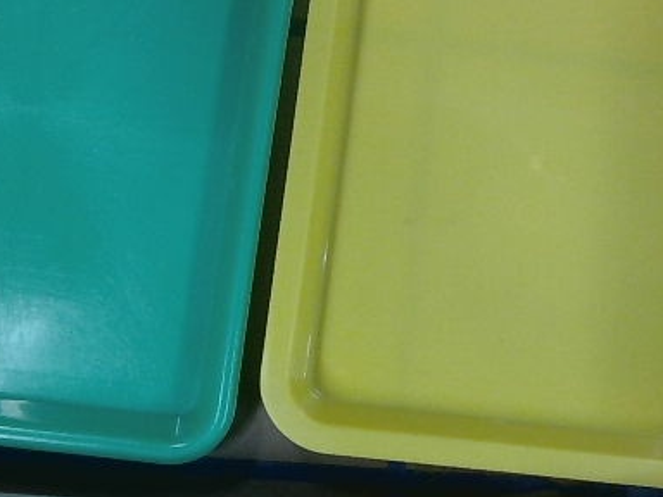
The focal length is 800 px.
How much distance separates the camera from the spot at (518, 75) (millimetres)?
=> Looks like 440 mm.
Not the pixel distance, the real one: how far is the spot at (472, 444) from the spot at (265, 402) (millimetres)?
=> It comes to 105 mm.
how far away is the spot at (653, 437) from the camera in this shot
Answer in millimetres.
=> 423 mm or so.
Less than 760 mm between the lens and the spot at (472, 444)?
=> yes
